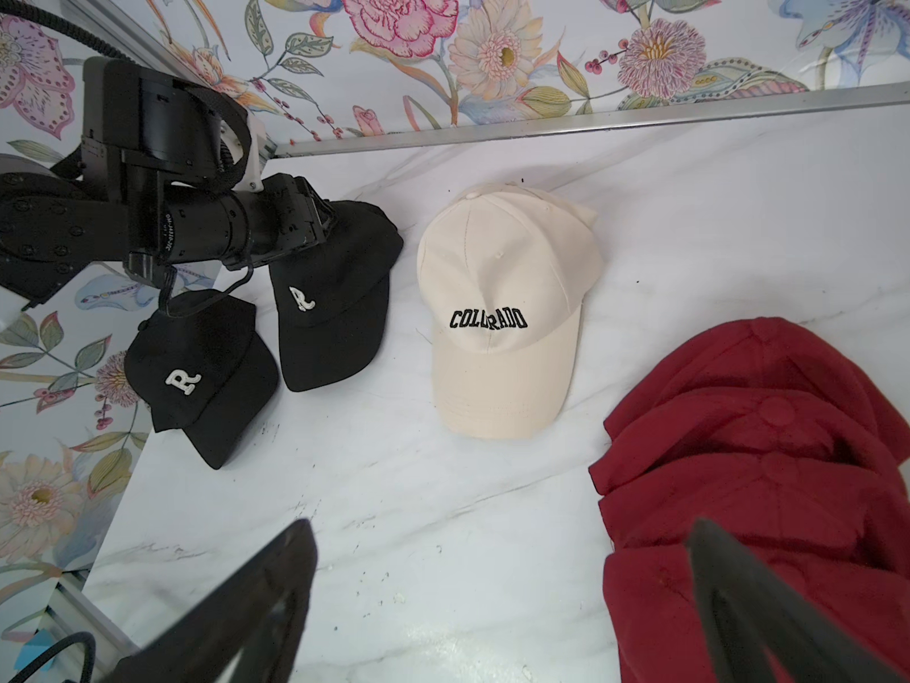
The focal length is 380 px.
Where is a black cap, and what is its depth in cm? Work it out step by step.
Position in the image: (200, 361)
Edge pixels: (157, 431), (246, 302)
Size in pixels = sqrt((246 - 157)^2 + (431 - 302)^2) = 157 px
Actual size: about 22.3 cm
Depth = focal length * actual size / size in pixels = 380 * 22.3 / 157 = 54.0 cm
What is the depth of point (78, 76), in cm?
53.7
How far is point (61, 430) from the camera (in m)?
0.565
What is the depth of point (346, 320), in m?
0.493
